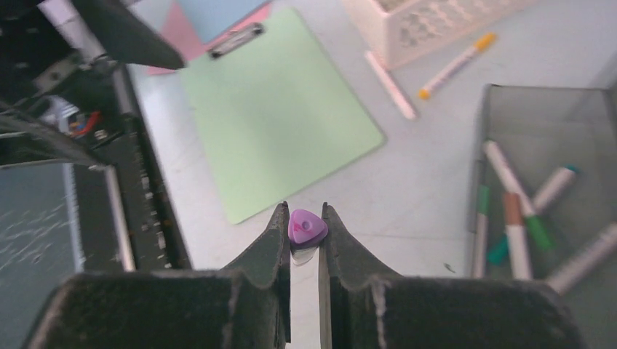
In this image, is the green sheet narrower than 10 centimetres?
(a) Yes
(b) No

b

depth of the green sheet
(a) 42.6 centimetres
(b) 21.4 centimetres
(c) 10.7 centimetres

a

